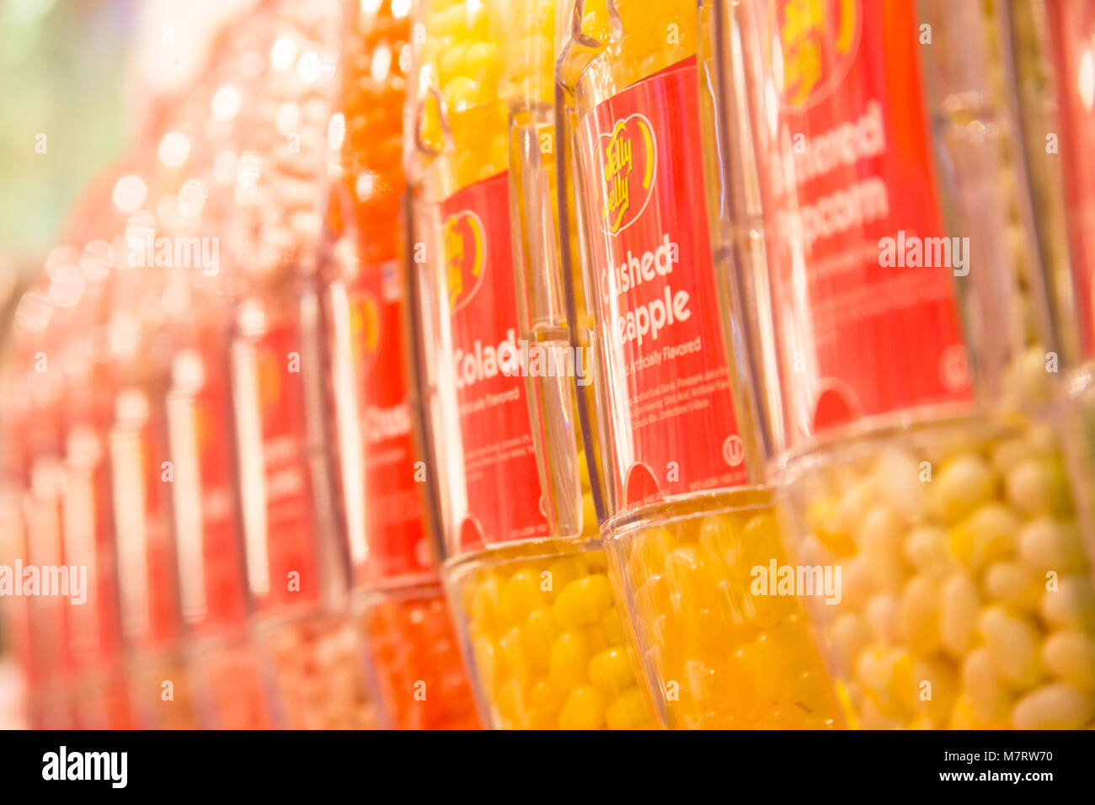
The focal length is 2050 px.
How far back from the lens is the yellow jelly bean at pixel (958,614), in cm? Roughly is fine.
40 cm.
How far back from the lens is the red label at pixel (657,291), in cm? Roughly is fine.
46 cm.
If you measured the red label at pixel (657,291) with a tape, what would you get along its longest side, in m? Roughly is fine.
0.09 m.
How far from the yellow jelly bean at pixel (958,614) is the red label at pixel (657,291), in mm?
109 mm.
